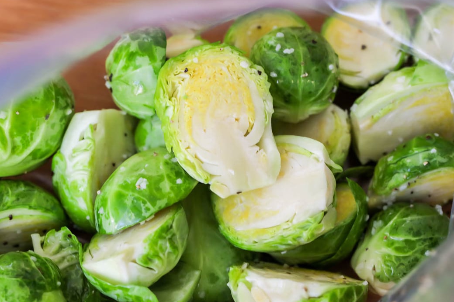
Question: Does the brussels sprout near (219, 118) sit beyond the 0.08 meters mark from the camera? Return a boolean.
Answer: true

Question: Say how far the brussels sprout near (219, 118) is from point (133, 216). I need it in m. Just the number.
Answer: 0.034

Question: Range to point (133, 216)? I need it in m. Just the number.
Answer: 0.181

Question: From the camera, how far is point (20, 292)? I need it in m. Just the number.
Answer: 0.176

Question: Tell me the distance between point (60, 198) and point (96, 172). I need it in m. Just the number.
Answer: 0.015

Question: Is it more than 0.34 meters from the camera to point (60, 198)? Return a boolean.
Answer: false

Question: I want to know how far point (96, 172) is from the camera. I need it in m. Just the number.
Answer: 0.196

